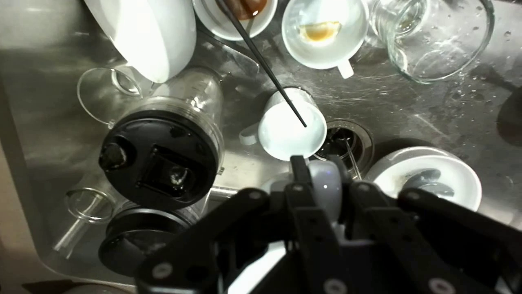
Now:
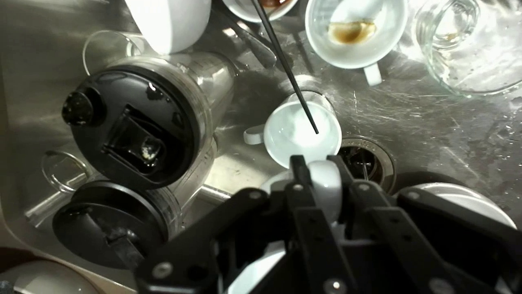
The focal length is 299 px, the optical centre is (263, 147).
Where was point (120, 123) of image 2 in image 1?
[151, 160]
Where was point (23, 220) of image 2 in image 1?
[55, 254]
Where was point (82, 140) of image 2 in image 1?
[117, 180]
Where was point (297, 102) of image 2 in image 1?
[283, 101]
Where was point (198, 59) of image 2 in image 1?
[194, 84]
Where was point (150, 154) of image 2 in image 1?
[177, 180]
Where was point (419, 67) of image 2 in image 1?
[382, 52]
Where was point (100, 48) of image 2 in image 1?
[90, 83]
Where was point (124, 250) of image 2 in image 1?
hidden
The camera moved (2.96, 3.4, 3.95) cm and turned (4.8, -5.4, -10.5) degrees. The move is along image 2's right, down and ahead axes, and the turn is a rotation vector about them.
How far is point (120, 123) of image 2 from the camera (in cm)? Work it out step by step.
In image 1: (151, 160)
Lens distortion: small
With the camera's turn undone = (151, 160) rotated by (-4.8, 5.4, 10.5) degrees = (179, 167)
Disparity in x = 179 − 120 = 59 px
Pixels from centre = 179 − 263 = -84 px
Depth = (focal length × move right − pixels from centre × move ahead) / disparity = (299 × 2.96 − (-84) × 3.95) / 59 = (885.04 − (-331.8)) / 59 = 1216.84 / 59 = 20.6 cm
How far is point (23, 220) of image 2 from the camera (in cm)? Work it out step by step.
In image 1: (55, 254)
Lens distortion: small
With the camera's turn undone = (55, 254) rotated by (-4.8, 5.4, 10.5) degrees = (72, 239)
Disparity in x = 72 − 23 = 49 px
Pixels from centre = 72 − 263 = -191 px
Depth = (focal length × move right − pixels from centre × move ahead) / disparity = (299 × 2.96 − (-191) × 3.95) / 49 = (885.04 − (-754.45)) / 49 = 1639.49 / 49 = 33.5 cm
